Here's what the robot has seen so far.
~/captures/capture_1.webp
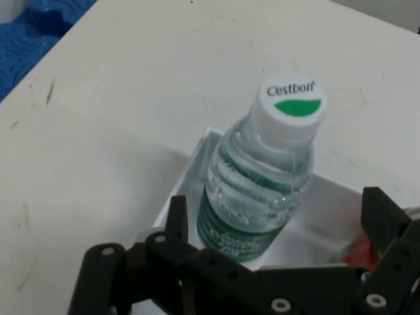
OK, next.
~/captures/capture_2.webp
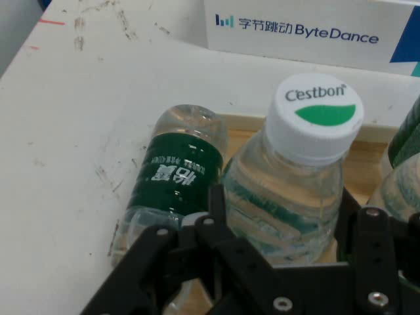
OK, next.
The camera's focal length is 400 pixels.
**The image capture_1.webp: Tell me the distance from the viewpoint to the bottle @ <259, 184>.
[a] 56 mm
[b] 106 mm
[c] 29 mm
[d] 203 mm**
d

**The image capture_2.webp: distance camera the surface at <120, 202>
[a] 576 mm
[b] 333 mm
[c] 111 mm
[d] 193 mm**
b

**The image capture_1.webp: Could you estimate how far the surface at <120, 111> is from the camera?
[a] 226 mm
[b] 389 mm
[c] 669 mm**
b

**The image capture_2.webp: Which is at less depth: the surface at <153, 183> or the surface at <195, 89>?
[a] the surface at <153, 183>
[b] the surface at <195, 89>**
a

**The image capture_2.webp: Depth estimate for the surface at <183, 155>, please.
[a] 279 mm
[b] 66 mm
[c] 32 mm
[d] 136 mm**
a

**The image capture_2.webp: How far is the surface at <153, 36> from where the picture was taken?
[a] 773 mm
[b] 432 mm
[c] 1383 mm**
b

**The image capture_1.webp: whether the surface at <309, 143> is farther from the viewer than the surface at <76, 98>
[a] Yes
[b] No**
b

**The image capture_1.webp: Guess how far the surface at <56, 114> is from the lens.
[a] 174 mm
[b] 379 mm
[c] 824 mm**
b

